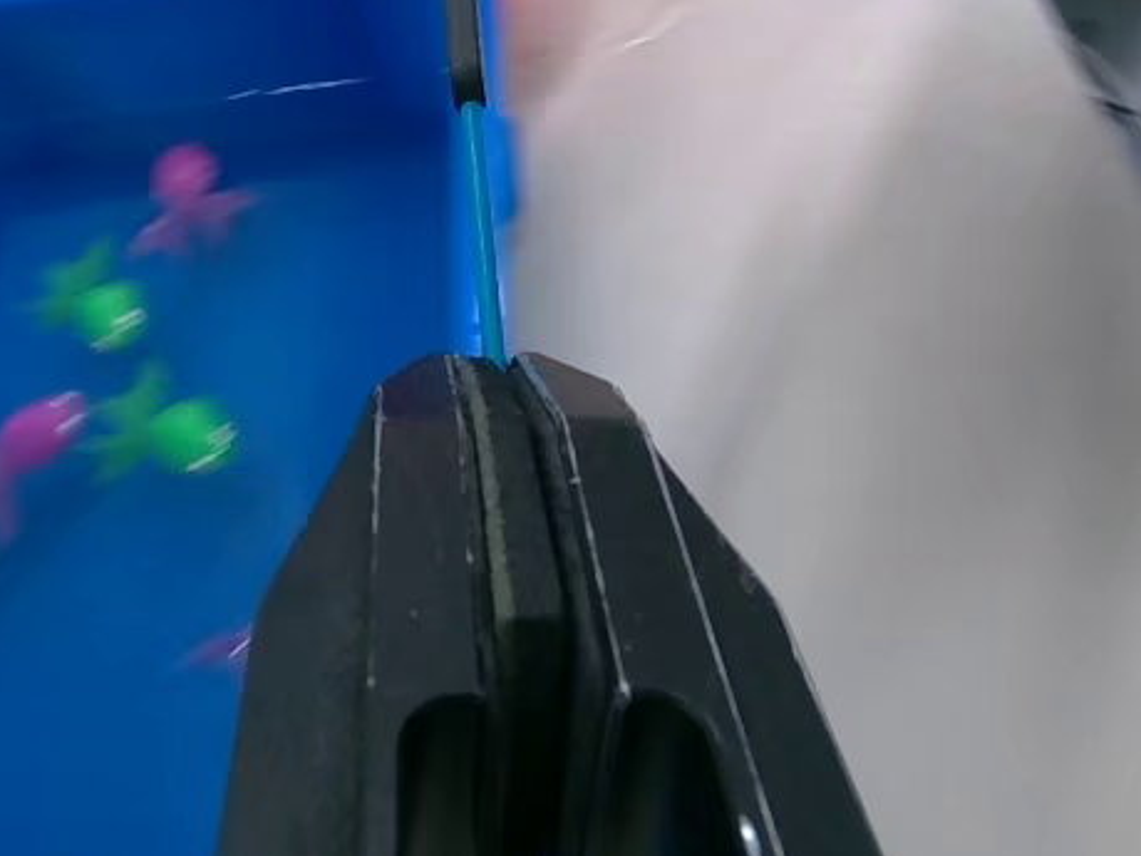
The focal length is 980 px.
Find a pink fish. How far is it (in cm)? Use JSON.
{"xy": [38, 432], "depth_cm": 24.3}
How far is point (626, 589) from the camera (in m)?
0.060
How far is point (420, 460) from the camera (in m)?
0.068
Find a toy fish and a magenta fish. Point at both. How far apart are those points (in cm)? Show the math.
Toy fish: pixel (105, 308), depth ≈ 26.4 cm
Magenta fish: pixel (187, 192), depth ≈ 28.7 cm
Difference in the image plane ≈ 3.8 cm
Depth difference = 28.7 − 26.4 = 2.3 cm
Distance = √(difference in the image plane² + depth difference²) = √(3.8² + 2.3²) = 4.4 cm
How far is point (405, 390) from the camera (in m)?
0.076
